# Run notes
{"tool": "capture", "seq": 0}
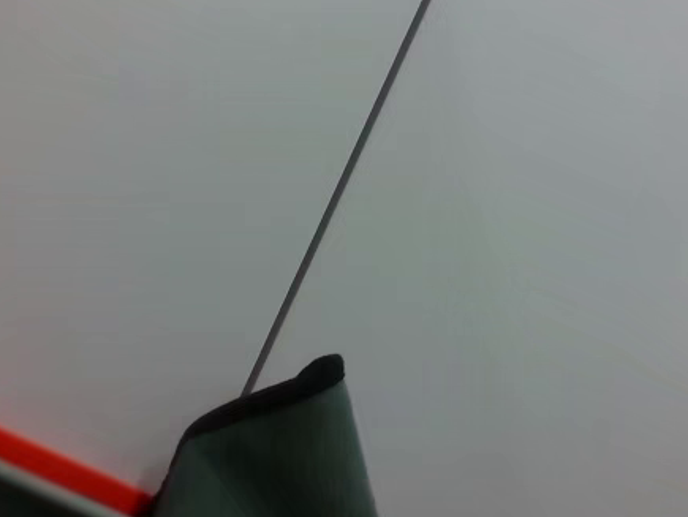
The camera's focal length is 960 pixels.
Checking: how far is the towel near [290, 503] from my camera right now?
about 40.8 cm
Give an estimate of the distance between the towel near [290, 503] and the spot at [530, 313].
about 18.4 cm
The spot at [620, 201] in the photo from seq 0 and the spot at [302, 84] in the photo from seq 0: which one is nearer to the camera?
the spot at [302, 84] in the photo from seq 0
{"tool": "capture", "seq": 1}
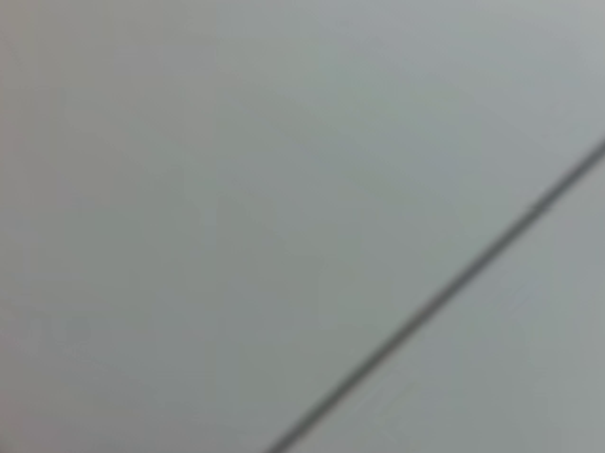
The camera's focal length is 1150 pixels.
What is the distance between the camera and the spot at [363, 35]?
about 44.4 cm
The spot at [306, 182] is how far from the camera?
about 43.1 cm
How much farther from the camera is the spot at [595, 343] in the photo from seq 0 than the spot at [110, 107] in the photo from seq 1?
14.0 cm
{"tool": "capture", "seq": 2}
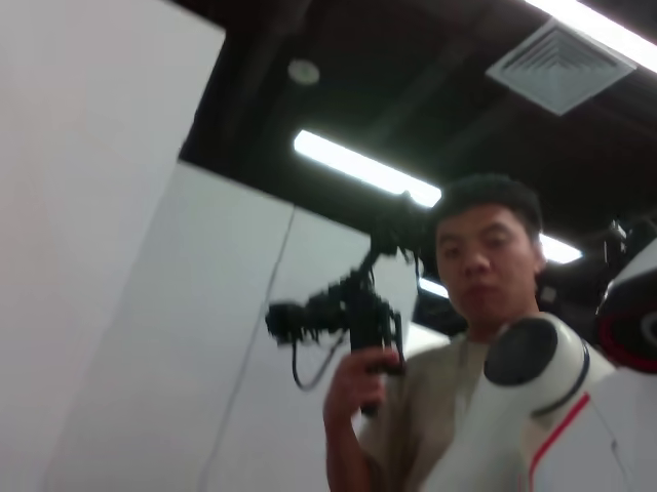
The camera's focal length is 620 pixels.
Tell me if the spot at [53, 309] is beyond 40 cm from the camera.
yes
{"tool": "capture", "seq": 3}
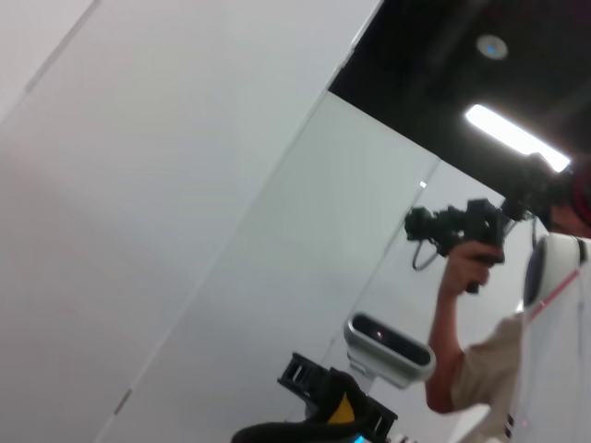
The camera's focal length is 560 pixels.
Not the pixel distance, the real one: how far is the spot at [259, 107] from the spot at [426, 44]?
about 248.4 cm
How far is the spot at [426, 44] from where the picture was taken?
about 313.9 cm
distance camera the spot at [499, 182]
about 361.8 cm
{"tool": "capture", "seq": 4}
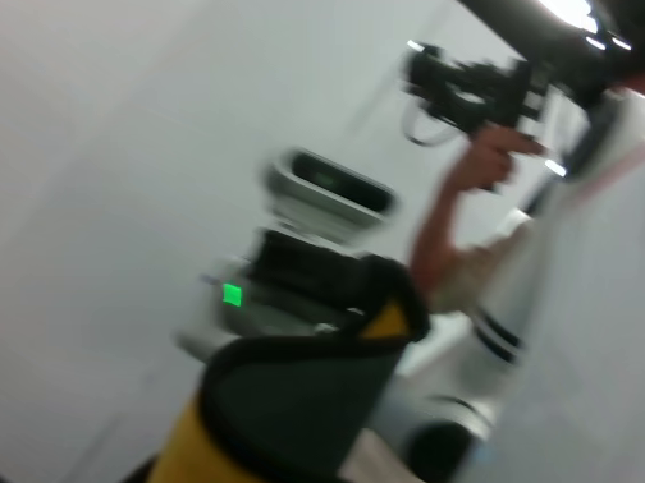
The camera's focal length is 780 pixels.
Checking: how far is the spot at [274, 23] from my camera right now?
about 135.7 cm
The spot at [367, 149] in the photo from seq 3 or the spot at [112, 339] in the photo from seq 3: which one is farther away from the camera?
the spot at [367, 149] in the photo from seq 3
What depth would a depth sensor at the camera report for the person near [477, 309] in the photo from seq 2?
about 90.6 cm
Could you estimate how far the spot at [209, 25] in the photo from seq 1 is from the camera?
about 41.7 cm
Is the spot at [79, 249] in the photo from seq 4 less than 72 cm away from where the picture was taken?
no
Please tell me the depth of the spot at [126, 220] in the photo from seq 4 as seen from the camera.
about 126.4 cm
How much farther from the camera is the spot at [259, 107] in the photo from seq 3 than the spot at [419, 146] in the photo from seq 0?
42.7 cm
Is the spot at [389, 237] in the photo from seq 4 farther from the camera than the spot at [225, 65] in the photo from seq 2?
no
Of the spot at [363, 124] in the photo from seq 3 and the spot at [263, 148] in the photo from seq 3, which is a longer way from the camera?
the spot at [363, 124] in the photo from seq 3
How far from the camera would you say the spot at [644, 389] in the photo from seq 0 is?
about 55.2 cm
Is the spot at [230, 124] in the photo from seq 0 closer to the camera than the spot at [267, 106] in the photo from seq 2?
yes
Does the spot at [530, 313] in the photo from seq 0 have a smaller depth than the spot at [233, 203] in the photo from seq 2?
yes
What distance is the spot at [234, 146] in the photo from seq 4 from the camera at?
about 133.7 cm
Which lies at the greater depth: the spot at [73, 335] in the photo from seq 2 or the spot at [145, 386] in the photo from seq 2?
the spot at [145, 386] in the photo from seq 2
